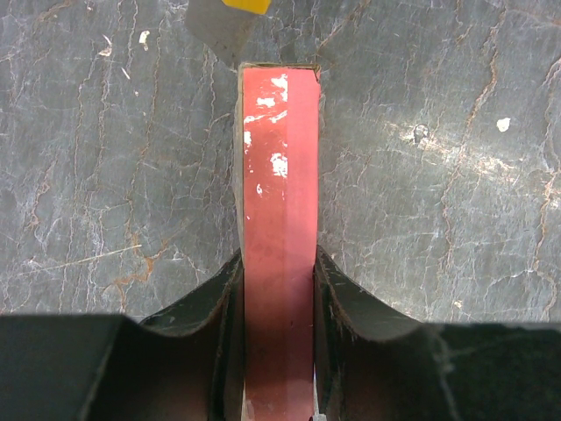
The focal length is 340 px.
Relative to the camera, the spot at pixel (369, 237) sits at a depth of 191 mm.
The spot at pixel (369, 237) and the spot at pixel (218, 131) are 104 mm apart.
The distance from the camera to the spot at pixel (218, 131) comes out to 197 mm.
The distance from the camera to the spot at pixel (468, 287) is 186 mm.
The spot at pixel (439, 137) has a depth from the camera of 180 mm.
